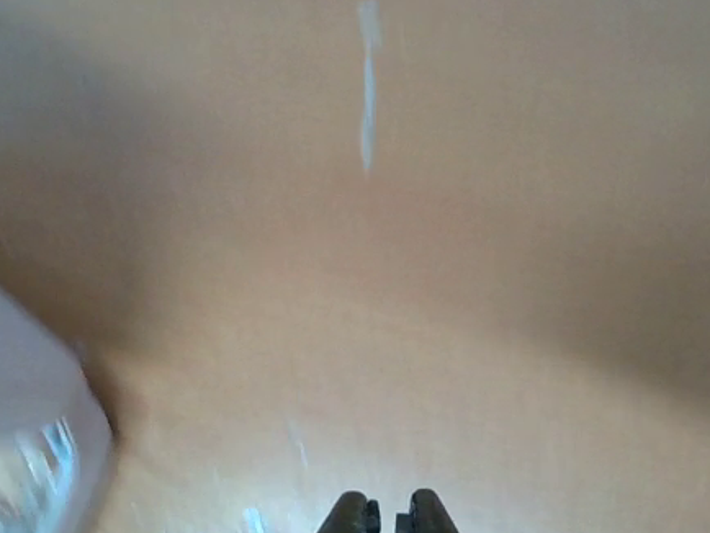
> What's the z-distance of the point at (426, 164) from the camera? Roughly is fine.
14cm.
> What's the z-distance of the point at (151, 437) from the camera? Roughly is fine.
18cm.
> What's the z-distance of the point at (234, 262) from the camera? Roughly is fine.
16cm.
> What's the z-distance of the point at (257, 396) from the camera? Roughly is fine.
16cm.
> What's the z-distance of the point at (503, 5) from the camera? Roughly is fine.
13cm.
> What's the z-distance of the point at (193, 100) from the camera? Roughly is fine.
17cm.
